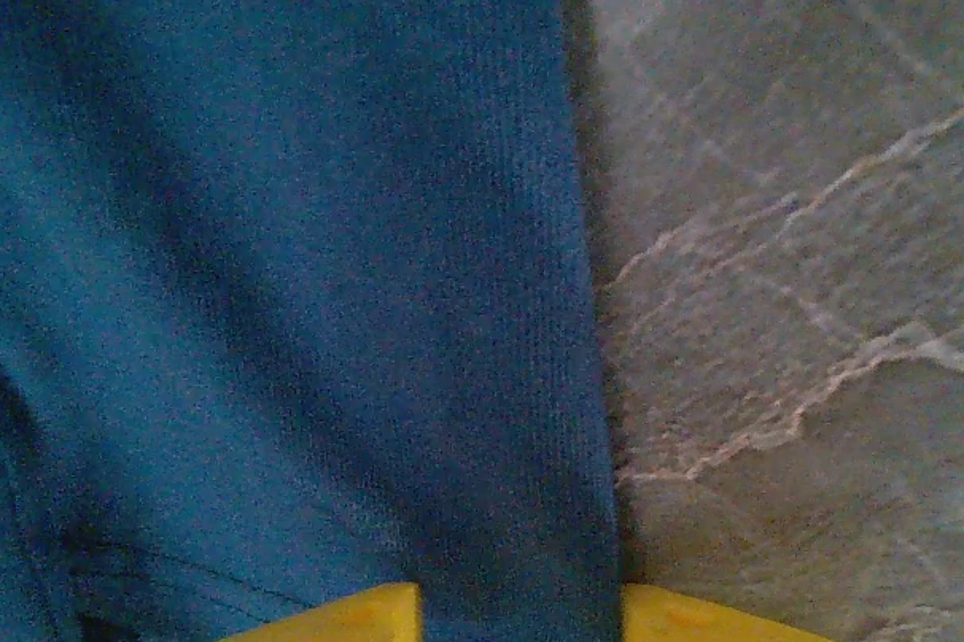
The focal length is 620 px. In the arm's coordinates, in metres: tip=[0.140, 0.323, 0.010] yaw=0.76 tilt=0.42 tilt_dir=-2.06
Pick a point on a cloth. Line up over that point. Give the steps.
Cloth: at (298, 348)
Going straight down, the gripper lands at: (534, 576)
Gap right in the image ≈ -0.042 m
Gap up in the image ≈ 0.030 m
Image right, in the arm's axes = (cos(yaw), sin(yaw)) = (cos(0.76), sin(0.76)) = (0.725, 0.689)
Image up, in the arm's axes = (-sin(yaw), cos(yaw)) = (-0.689, 0.725)
Move = gap right × image right + gap up × image up = -0.042 × (0.725, 0.689) + 0.030 × (-0.689, 0.725) = (-0.051, -0.007) m
New position = tip + move = (0.140, 0.323) + (-0.051, -0.007) = (0.089, 0.316) m
Length of the move = √((-0.051)² + (-0.007)²) = 0.051 m
Lined up before the move (within 0.02 m)? 0.051 ≥ 0.02, so no
